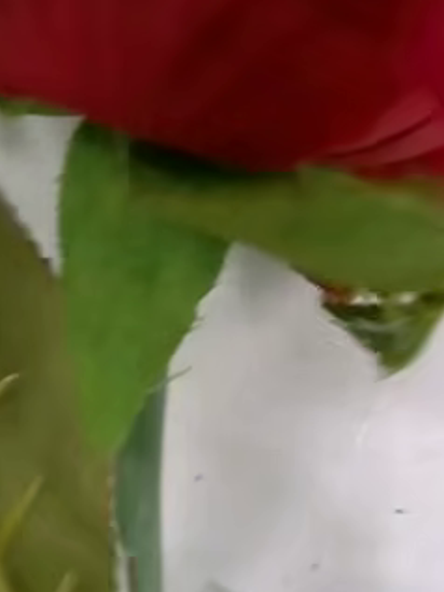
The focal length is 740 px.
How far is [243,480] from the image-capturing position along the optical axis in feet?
0.34

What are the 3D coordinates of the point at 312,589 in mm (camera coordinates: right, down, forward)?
(14, 44, 108)

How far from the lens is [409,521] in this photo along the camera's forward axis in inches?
4.16

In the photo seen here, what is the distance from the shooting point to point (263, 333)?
100mm

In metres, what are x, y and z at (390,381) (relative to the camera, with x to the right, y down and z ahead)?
(0.023, 0.012, 0.101)

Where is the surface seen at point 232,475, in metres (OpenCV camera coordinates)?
(0.001, 0.026, 0.104)

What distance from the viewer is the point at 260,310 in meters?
0.10

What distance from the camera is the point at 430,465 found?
0.340 ft

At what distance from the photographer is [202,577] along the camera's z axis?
4.25 inches

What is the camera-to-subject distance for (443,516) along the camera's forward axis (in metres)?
0.10

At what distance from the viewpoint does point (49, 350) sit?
0.10 meters

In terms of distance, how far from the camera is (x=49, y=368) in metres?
0.10
